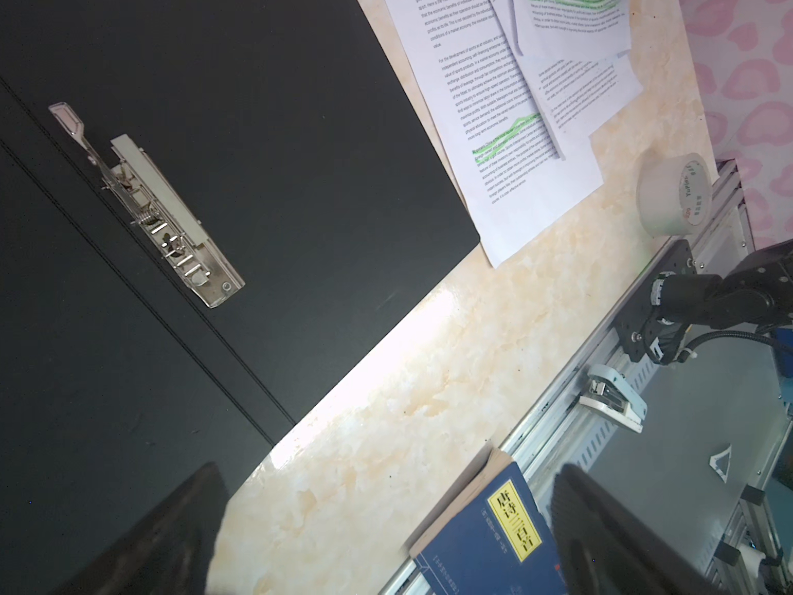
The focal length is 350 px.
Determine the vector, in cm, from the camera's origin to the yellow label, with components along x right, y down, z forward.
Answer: 11.6, 20.0, 34.3
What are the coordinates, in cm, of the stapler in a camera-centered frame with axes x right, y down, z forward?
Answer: 27.2, 12.7, 41.4
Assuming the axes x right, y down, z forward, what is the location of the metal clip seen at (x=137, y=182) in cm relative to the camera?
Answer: -16.0, -6.2, 22.2
